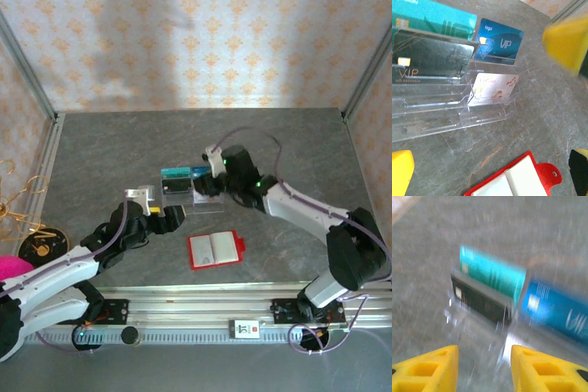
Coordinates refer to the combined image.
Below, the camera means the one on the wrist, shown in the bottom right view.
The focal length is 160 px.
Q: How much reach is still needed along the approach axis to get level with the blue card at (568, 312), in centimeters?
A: 4.7
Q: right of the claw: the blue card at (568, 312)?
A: Yes.
